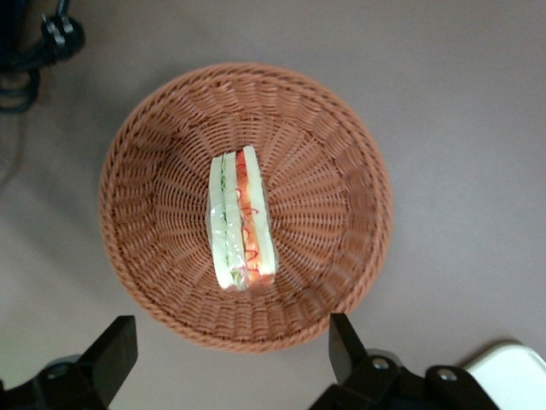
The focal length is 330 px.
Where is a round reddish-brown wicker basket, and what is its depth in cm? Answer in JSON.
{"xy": [153, 248], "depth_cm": 37.7}
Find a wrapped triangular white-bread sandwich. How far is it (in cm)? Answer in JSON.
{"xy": [241, 219], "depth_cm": 30.7}
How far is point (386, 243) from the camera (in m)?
0.323
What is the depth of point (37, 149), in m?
0.387
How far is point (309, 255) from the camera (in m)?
0.369
